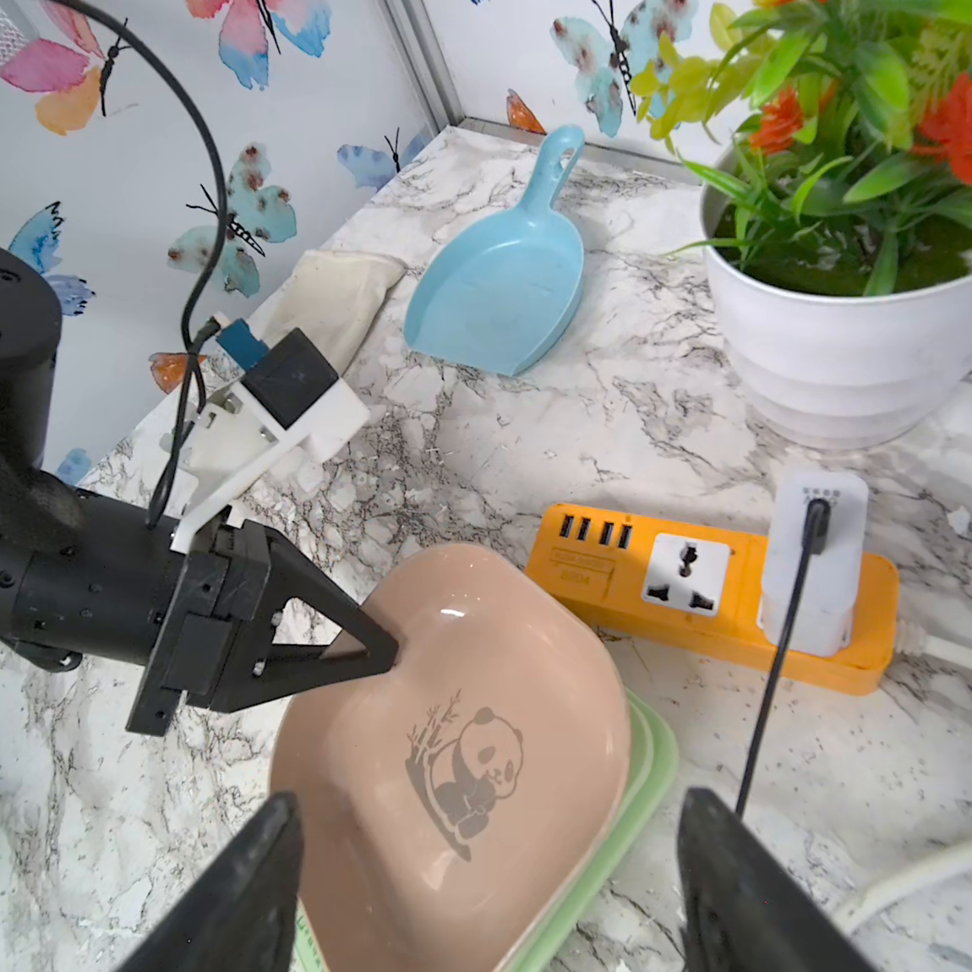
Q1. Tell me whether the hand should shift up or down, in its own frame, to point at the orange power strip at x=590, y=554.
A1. down

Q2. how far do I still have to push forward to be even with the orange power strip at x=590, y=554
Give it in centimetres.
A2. 18.2

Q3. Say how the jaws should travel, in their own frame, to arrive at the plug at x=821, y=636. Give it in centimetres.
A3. right: 13.0, down: 4.9, forward: 11.0

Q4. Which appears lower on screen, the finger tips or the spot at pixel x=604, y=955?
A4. the spot at pixel x=604, y=955

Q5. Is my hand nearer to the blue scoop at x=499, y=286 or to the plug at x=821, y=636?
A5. plug

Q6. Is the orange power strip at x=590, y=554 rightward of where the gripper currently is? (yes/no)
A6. yes

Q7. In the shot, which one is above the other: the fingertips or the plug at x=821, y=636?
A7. the plug at x=821, y=636

